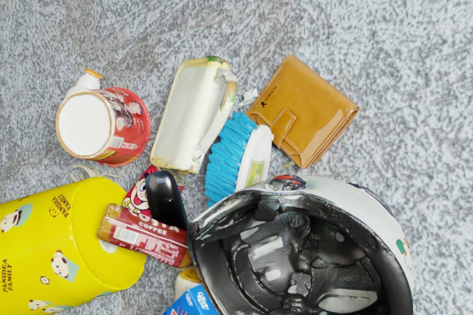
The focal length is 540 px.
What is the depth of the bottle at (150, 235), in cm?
79.7
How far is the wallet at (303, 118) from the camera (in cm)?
73.4
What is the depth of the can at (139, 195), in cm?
85.8
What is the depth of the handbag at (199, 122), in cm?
74.9
